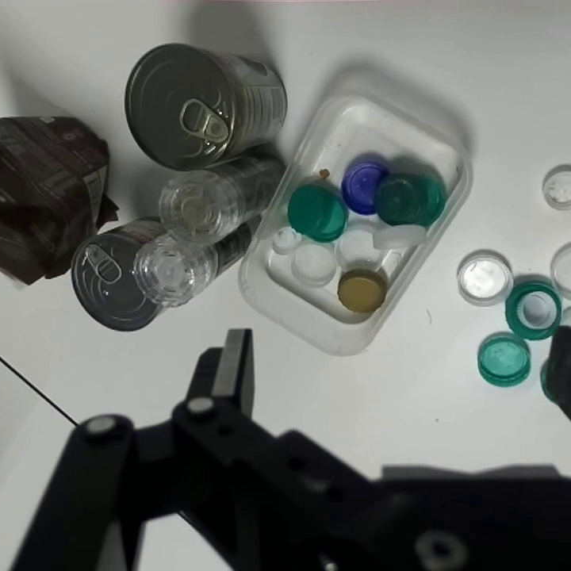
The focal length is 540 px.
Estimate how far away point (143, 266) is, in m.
0.35
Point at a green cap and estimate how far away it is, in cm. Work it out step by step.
Pixel: (503, 354)
Edge pixels: (503, 333), (503, 386)
Apparent size = 386 − 333 = 53 px
Actual size ≈ 4.4 cm
Depth = focal length × actual size ÷ apparent size = 540 × 4.4 ÷ 53 = 44.8 cm
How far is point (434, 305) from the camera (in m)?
0.44
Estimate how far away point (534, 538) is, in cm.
7.8
